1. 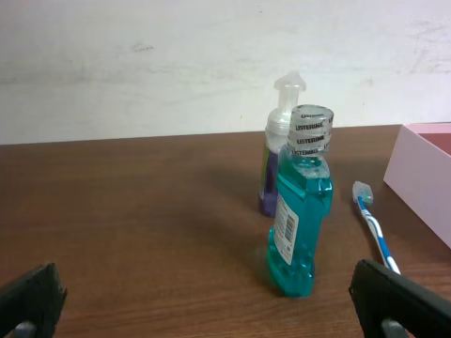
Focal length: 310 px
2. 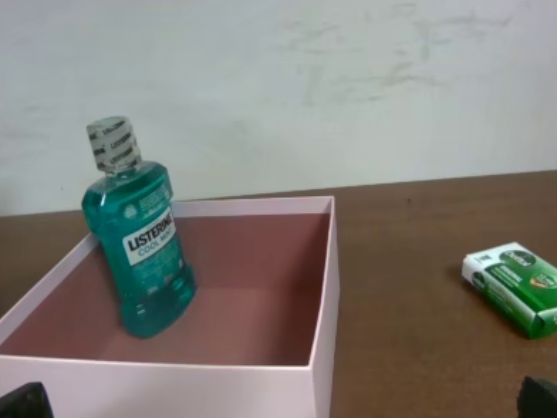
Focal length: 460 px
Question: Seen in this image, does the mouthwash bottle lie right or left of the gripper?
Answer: left

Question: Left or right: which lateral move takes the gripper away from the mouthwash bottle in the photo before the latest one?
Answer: left

